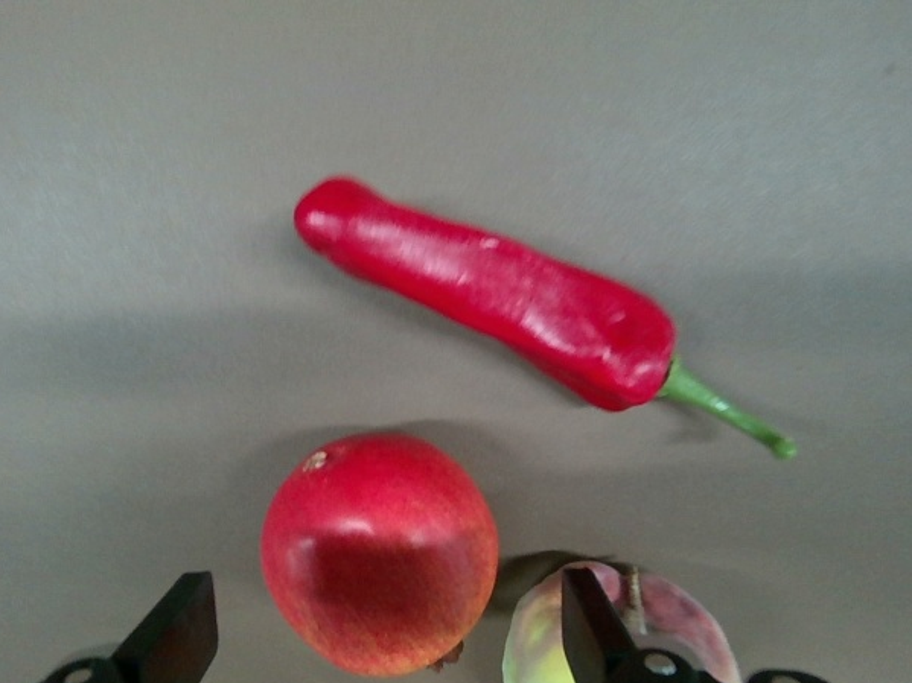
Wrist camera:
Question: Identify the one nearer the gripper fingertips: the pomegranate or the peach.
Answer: the pomegranate

